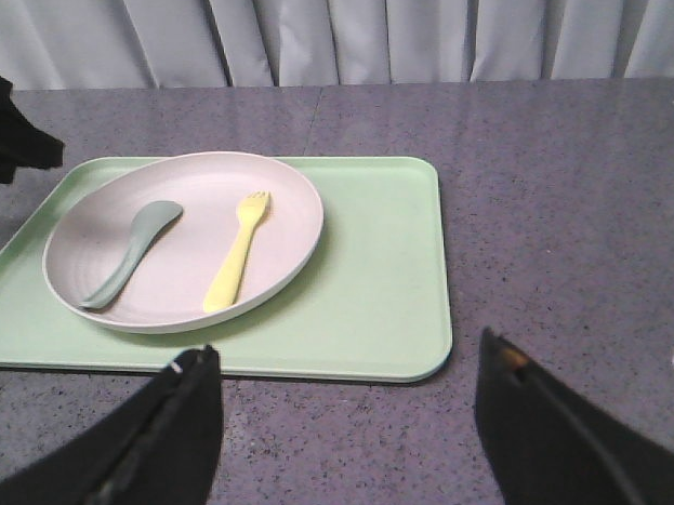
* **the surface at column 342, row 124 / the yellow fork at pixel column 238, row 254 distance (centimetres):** 24.4
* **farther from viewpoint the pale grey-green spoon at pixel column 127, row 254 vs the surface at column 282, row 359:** pale grey-green spoon at pixel column 127, row 254
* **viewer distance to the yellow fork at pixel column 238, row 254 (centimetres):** 44.6
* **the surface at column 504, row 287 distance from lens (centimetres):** 40.9
